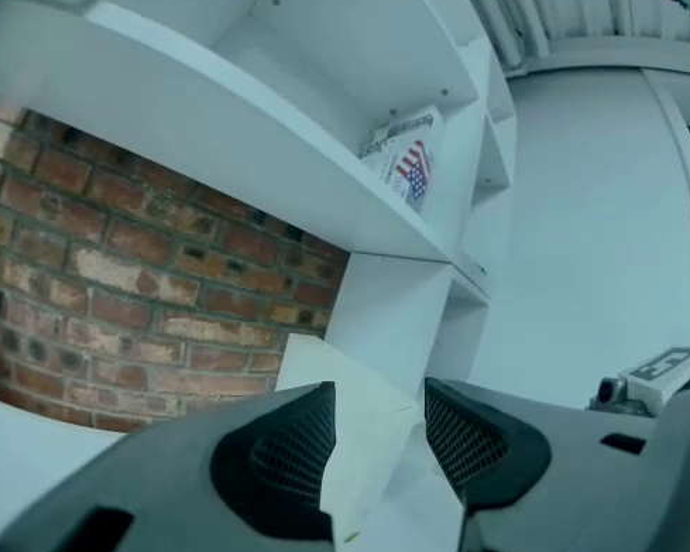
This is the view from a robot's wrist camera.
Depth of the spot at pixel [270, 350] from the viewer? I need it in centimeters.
45cm
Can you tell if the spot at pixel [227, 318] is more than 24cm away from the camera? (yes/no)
Yes
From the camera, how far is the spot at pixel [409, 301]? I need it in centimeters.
31cm
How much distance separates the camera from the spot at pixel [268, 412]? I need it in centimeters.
7cm
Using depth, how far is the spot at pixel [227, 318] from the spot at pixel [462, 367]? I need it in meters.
0.52m
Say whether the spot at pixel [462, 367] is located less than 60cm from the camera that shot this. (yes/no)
Yes
